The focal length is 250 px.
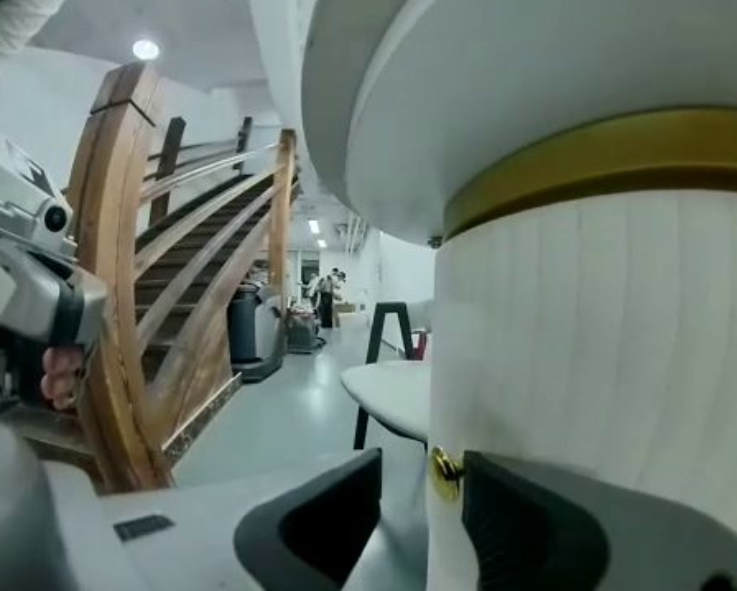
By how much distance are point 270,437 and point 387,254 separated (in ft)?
8.383

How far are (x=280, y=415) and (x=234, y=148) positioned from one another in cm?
483.4

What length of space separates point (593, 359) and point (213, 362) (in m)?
1.643

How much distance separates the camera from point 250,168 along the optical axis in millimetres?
4370

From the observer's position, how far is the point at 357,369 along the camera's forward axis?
2.342 ft

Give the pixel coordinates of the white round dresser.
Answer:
[678,338]

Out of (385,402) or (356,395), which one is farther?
(356,395)

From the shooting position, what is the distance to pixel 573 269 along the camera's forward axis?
0.203 ft

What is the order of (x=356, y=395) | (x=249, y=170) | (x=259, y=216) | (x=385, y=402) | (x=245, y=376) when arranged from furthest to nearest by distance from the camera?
(x=249, y=170)
(x=259, y=216)
(x=245, y=376)
(x=356, y=395)
(x=385, y=402)

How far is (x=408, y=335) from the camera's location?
0.852 metres

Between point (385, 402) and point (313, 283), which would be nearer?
point (385, 402)

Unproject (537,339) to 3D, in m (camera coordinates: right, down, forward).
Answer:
(0.058, 0.014, 0.072)

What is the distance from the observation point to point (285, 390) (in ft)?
5.435

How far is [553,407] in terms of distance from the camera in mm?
62

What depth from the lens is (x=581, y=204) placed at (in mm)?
59

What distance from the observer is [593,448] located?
0.046 m

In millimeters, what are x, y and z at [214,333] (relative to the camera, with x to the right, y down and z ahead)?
(-906, 196, 1391)

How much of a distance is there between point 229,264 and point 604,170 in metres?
1.892
